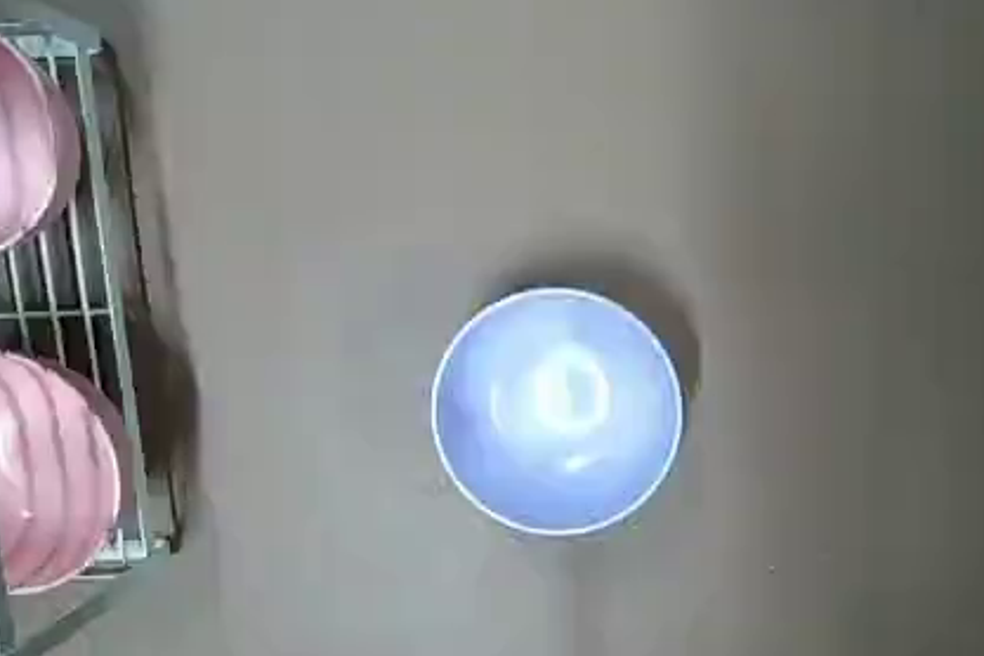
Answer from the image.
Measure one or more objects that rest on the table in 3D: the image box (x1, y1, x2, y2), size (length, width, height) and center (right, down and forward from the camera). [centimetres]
- blue bowl: [432, 288, 684, 536]; [13.5, 13.3, 4.5]; [3.8, 4.7, 52.2] cm

